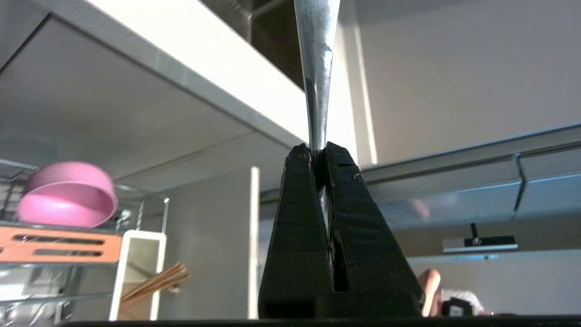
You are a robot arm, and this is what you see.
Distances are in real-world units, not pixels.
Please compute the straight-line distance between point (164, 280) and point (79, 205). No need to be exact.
about 0.19 meters
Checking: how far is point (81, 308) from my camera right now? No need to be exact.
about 0.55 meters
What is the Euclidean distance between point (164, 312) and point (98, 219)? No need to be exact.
about 0.21 meters
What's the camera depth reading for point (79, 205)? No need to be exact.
about 0.49 meters
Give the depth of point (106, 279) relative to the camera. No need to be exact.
about 0.53 meters
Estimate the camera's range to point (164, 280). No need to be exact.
about 0.53 meters
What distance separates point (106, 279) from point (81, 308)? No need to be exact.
about 0.09 meters
